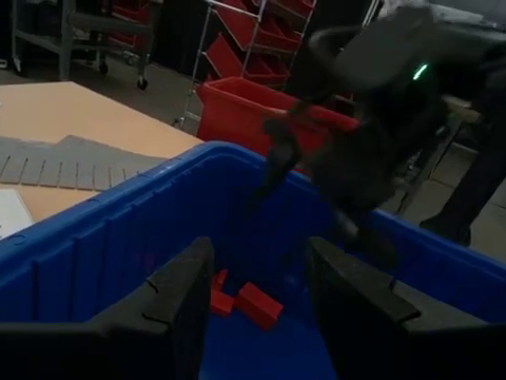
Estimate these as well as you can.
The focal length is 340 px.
Operator: If you stood in front of the camera facing into its lens, which hand would be on the side of the blue bin at 61,269: left or right?
A) right B) left
Robot: A)
Operator: Is the blue bin at 61,269 closest to the left or right edge of the photo?
A) right B) left
Robot: B)
